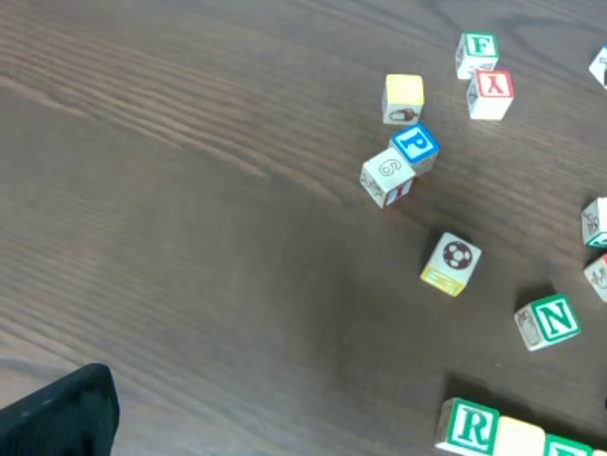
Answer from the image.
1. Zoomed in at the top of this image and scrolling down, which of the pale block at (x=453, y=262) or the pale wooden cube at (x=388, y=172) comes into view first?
the pale wooden cube
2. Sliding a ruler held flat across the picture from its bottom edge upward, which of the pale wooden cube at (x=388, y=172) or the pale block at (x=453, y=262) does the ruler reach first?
the pale block
